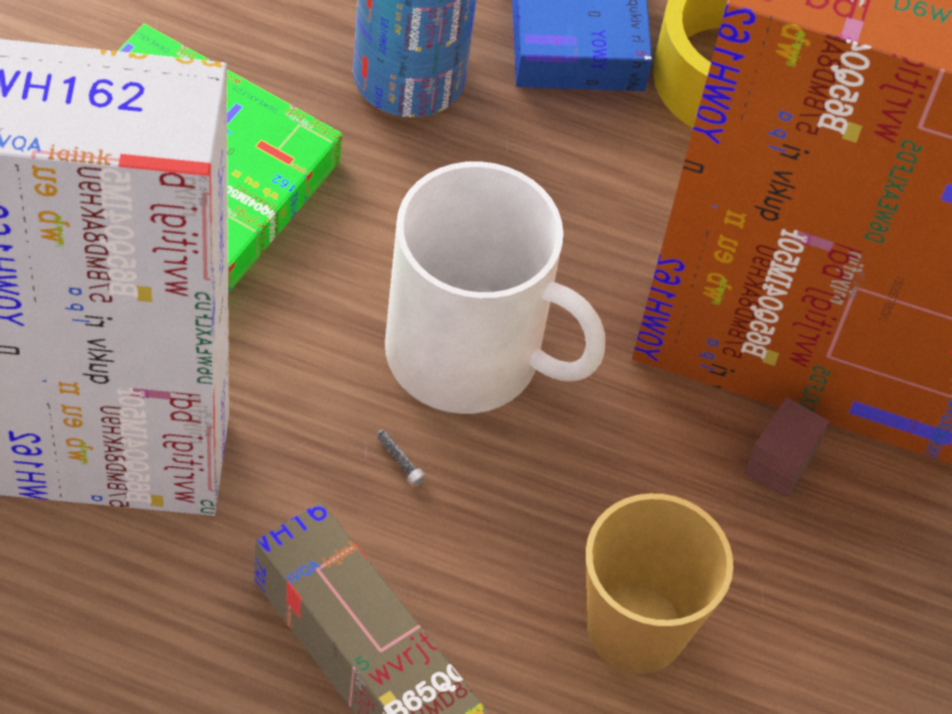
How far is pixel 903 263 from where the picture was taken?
1122mm

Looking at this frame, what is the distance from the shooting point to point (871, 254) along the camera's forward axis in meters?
1.124

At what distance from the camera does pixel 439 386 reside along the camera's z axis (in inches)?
47.91

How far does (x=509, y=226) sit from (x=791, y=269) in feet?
0.514

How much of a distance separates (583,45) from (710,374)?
8.63 inches

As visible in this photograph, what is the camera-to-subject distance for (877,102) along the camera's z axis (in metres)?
1.037

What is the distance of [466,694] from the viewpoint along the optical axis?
1.100 meters

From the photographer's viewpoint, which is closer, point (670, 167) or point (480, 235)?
point (480, 235)

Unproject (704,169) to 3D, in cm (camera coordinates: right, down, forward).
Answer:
(10.9, -9.0, 111.3)

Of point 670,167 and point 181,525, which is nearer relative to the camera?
point 181,525

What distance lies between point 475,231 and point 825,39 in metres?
0.276

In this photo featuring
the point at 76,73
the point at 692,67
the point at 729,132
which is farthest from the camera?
the point at 692,67

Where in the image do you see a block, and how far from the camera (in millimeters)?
[786,446], 1207 millimeters

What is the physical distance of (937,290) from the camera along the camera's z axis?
1.130 metres

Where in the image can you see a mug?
[479,252]

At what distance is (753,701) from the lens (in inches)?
45.70

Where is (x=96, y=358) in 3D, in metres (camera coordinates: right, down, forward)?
(-0.174, 0.001, 1.069)

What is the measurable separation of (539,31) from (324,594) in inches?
15.39

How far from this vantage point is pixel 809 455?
1219mm
